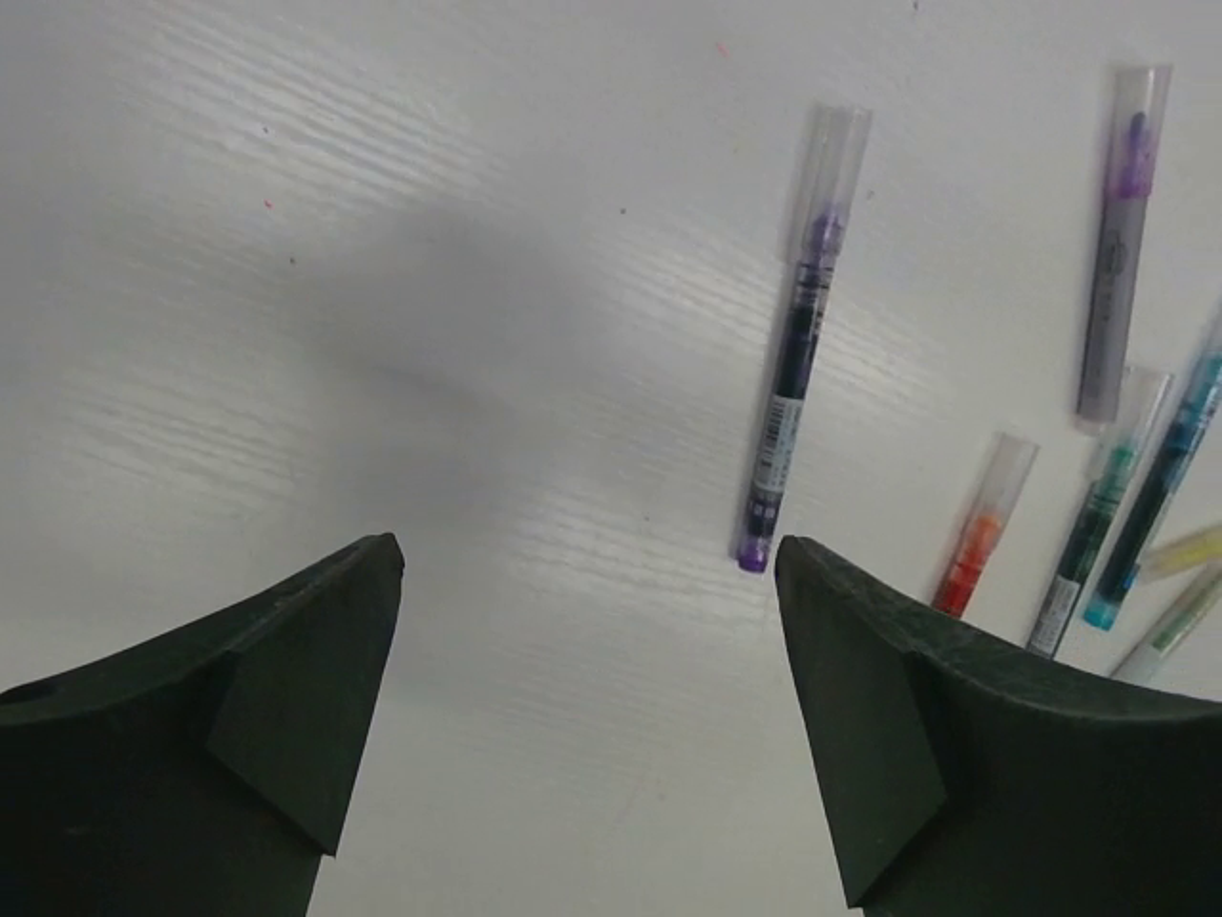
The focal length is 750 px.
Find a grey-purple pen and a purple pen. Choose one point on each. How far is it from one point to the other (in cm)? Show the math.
Grey-purple pen: pixel (1117, 249), depth ≈ 24.5 cm
Purple pen: pixel (791, 365), depth ≈ 22.6 cm
Difference in the image plane ≈ 12.0 cm
Depth difference = 24.5 − 22.6 = 1.9 cm
Total distance = √(difference in the image plane² + depth difference²) = √(12.0² + 1.9²) = 12.1 cm
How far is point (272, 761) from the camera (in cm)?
9.7
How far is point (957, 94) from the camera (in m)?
0.22
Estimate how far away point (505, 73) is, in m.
0.19
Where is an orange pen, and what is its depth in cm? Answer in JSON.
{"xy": [978, 535], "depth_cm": 26.6}
